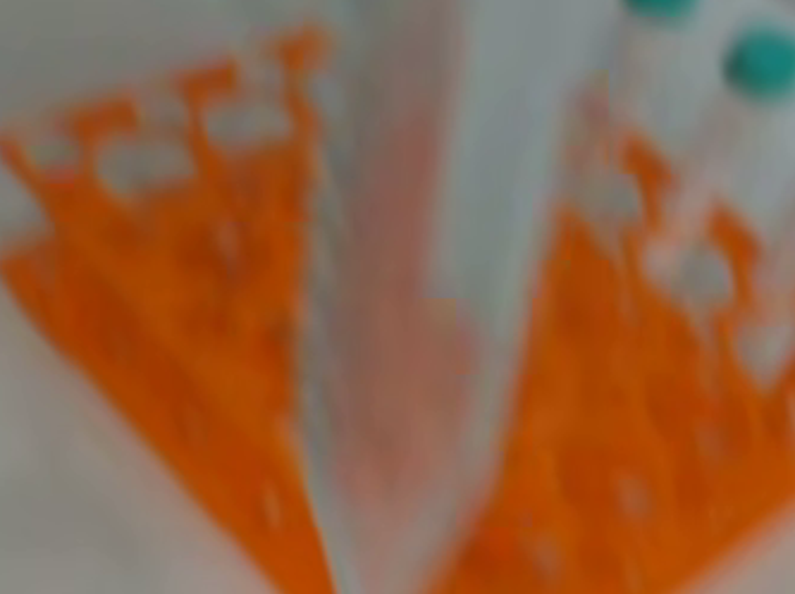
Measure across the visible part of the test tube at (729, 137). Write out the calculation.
Physical size ≈ 7.5 cm
Opposite edges: (659, 279), (784, 30)
Apparent size = √((784 - 659)² + (279 - 30)²) = 279 px
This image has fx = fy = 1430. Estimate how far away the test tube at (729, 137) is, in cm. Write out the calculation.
Distance = focal length × physical size / apparent size = 1430 × 7.5 / 279 = 38.4 cm
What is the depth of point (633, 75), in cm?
41.0
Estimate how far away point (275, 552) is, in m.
0.366
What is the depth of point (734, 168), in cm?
40.0
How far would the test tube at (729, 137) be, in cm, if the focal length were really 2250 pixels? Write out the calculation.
Distance = focal length × physical size / apparent size = 2250 × 7.5 / 279 = 60.5 cm
